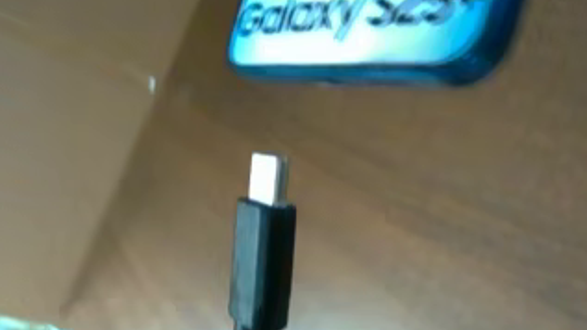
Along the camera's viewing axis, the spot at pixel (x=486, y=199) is 41.6 centimeters out.
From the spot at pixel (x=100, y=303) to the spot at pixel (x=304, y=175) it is 40.3 centimeters.
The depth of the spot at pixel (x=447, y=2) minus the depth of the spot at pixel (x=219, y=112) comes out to -62.2 centimeters.
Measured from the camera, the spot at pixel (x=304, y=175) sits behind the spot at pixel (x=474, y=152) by 13.2 centimeters.
